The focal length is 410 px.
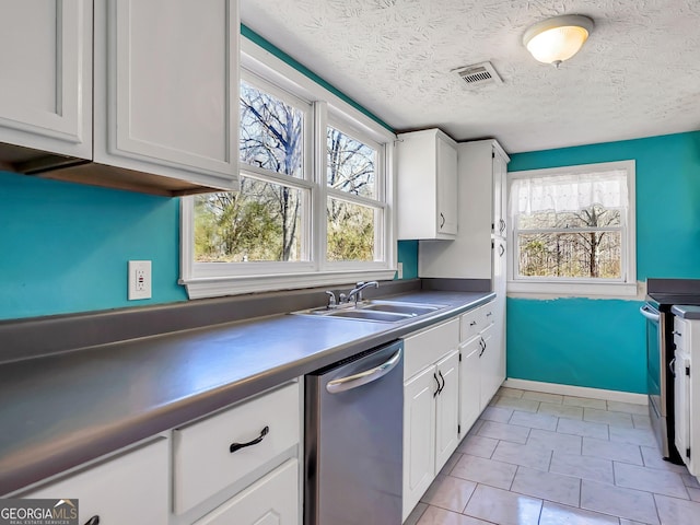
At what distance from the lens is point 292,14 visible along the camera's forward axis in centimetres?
167

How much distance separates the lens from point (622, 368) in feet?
11.1

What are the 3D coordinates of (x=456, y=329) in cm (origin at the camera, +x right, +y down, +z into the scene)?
(59, 37, 227)

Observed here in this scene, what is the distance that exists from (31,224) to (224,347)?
1.98 ft

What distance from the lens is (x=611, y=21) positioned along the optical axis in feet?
5.57

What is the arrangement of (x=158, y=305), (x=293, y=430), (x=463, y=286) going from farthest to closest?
(x=463, y=286) > (x=158, y=305) > (x=293, y=430)

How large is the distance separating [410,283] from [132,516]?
2795mm

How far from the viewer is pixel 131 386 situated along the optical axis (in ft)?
2.80

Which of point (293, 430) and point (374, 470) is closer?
point (293, 430)

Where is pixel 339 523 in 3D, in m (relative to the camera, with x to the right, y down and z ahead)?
(-0.03, 0.77, 1.22)

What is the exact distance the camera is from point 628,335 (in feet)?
11.1

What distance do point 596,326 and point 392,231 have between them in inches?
78.4

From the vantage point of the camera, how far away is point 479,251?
336cm

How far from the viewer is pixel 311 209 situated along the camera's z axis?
2264 mm

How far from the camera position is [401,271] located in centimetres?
325

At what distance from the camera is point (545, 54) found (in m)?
1.82

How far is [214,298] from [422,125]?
2.10 m

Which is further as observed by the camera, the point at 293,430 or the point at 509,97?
the point at 509,97

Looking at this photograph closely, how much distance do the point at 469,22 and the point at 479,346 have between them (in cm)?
191

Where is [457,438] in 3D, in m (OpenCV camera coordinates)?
(0.61, 0.99, 2.33)

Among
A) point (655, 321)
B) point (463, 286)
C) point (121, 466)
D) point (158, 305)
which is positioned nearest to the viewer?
point (121, 466)

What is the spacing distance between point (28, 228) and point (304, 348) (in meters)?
0.80

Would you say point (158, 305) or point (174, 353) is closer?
point (174, 353)
